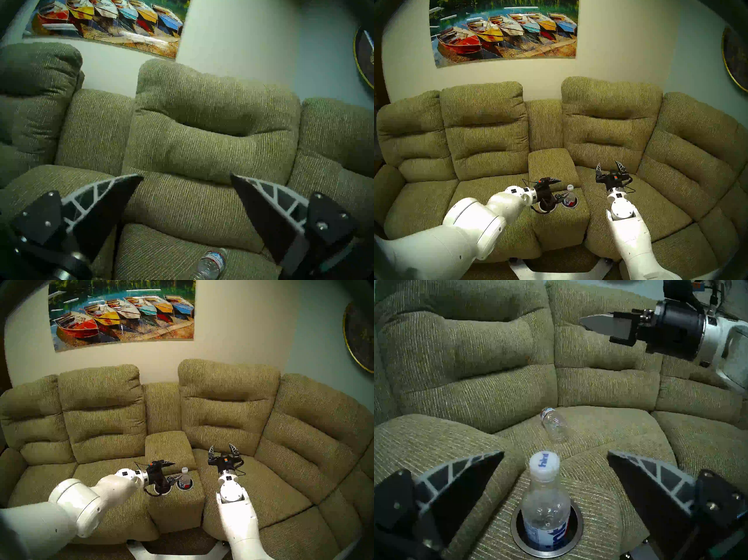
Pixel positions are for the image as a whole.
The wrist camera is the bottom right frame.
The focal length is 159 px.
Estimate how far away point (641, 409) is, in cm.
89.6
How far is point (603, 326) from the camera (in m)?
0.20
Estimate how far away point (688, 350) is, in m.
0.18
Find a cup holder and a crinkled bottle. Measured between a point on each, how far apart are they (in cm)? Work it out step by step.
Cup holder: pixel (577, 540), depth ~ 19.8 cm
Crinkled bottle: pixel (555, 424), depth ~ 55.7 cm
Difference in the image plane ~ 13.5 cm
Depth difference = 55.7 - 19.8 = 35.9 cm
Distance = sqrt(difference in the image plane**2 + depth difference**2) = sqrt(13.5**2 + 35.9**2) = 38.4 cm
